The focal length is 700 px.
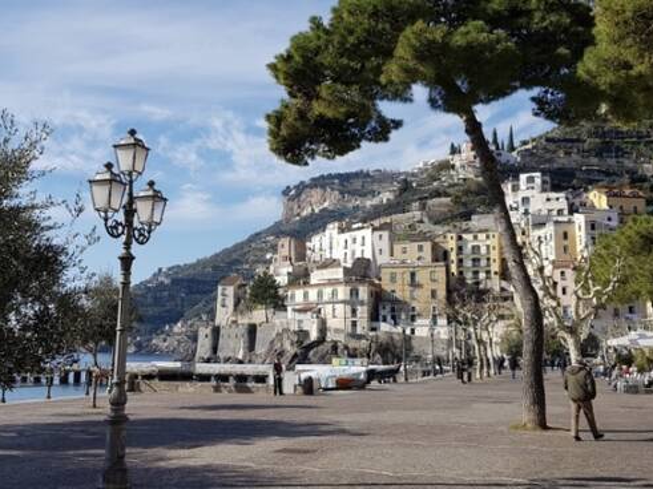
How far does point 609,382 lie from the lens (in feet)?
130

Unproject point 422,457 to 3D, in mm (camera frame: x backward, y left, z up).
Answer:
(-10929, -1500, -3337)

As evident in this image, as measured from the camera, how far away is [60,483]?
957 cm

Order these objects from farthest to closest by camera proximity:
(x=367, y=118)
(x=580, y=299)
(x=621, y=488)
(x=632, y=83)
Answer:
(x=580, y=299), (x=367, y=118), (x=632, y=83), (x=621, y=488)

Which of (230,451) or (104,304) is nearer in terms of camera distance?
(230,451)

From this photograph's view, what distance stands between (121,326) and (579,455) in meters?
7.30

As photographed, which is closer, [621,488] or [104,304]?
[621,488]

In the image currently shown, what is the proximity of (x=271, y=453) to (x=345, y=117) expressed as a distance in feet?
23.4

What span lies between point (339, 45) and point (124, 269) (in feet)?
24.0

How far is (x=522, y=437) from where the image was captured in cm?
1311

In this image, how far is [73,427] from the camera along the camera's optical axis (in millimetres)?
16828

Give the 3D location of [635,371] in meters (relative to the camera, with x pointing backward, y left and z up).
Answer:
(-34.39, -15.36, -6.32)

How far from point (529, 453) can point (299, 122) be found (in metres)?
8.12

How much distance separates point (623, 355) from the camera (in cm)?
4832

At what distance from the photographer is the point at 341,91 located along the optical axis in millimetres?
14241

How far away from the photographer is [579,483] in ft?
28.7

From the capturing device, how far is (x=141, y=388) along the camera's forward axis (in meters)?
33.0

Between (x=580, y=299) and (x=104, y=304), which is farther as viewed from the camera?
(x=104, y=304)

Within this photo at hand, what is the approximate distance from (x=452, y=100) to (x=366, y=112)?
1954mm

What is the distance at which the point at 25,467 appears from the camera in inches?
433

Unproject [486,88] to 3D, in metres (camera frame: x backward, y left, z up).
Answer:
(-13.22, -3.03, 2.97)

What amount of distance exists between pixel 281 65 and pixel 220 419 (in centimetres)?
925

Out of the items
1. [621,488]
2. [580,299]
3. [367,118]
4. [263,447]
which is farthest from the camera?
[580,299]
